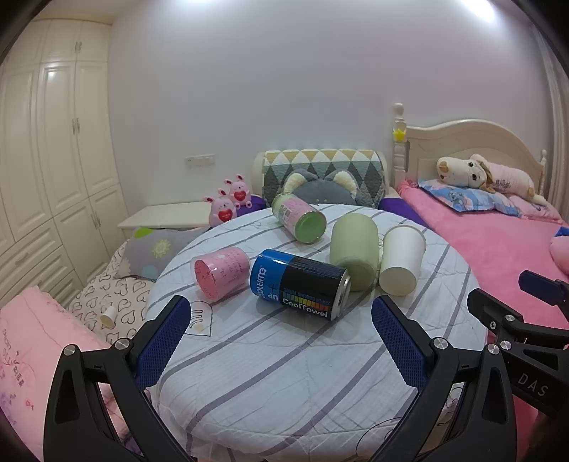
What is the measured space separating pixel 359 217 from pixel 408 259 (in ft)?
0.338

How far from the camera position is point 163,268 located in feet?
3.183

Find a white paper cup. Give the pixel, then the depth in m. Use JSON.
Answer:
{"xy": [402, 263], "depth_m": 0.236}

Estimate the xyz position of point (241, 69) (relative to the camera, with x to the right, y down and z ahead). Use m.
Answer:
(-0.235, -0.999, 1.042)

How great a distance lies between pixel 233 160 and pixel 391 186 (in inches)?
39.47

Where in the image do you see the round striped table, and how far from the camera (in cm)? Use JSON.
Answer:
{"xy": [284, 372], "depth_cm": 17.9}

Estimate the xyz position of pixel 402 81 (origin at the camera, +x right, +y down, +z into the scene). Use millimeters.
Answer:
(717, -891, 898)

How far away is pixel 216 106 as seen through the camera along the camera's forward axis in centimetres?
117.9

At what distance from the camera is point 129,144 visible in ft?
4.556

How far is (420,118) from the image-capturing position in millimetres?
981

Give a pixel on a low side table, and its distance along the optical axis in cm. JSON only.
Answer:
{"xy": [166, 215], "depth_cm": 135.1}

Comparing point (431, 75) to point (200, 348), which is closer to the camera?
point (200, 348)

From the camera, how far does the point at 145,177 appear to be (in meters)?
1.504

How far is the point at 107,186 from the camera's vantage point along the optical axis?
1441 mm

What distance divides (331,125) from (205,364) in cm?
126.1

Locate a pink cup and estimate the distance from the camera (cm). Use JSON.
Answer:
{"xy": [221, 272], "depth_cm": 25.9}

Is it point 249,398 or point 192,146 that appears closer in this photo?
point 249,398

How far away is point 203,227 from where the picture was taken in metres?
1.114

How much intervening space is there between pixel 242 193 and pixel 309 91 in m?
0.717

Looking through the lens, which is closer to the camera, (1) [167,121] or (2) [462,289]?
(2) [462,289]

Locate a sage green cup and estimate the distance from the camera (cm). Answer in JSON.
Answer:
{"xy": [353, 252], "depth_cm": 26.2}

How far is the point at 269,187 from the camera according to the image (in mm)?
1144
